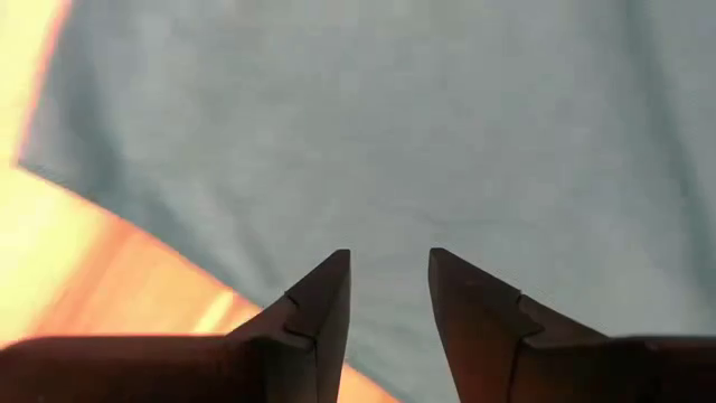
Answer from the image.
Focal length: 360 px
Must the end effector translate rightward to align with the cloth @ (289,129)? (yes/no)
No.
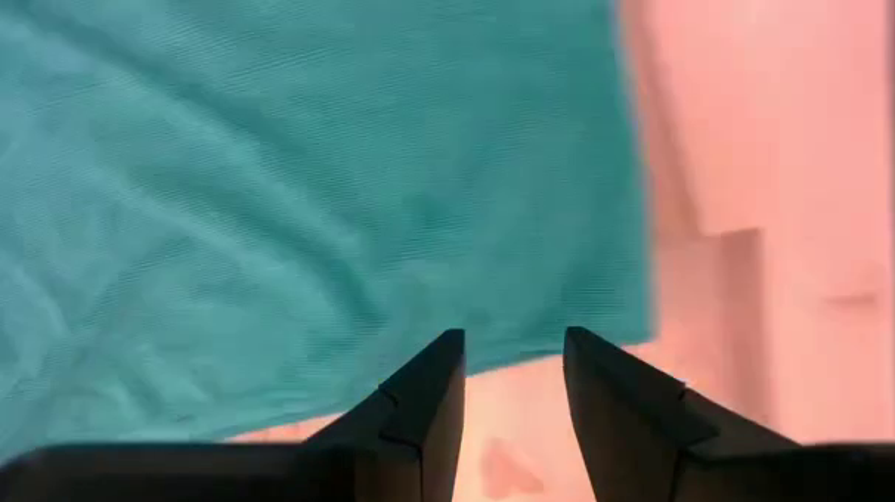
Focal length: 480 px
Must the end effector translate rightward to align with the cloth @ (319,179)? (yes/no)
No.
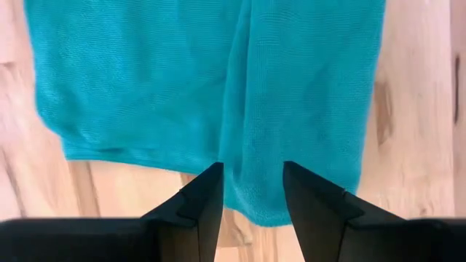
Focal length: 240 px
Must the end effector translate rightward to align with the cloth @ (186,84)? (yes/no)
No.
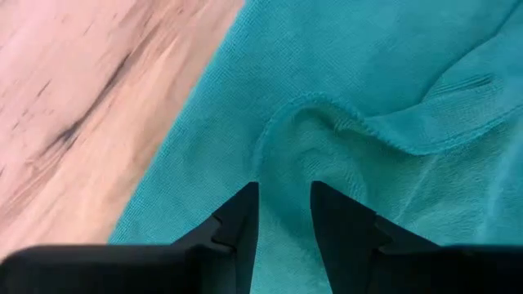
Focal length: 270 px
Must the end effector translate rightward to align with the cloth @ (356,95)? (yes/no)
Yes.
